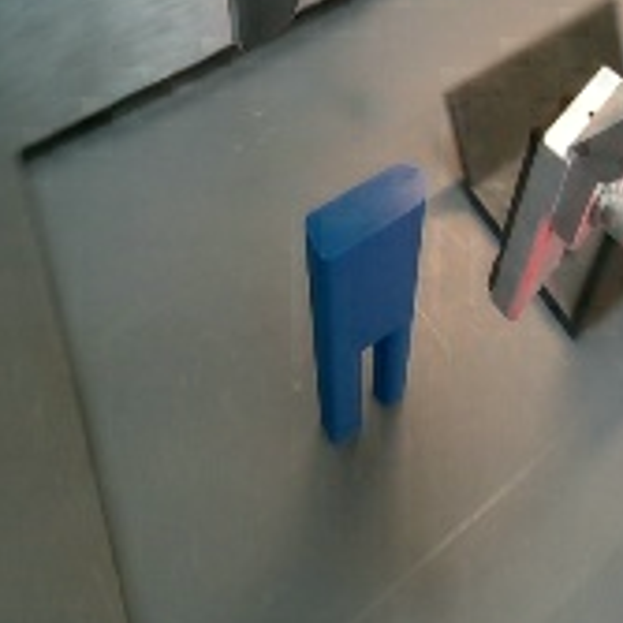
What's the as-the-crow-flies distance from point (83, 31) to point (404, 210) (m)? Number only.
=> 0.242
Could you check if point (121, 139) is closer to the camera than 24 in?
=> Yes.
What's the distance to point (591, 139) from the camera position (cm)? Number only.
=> 9.3
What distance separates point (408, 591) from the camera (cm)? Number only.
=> 22.7
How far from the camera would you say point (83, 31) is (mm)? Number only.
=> 331
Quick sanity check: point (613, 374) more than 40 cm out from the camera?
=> No.
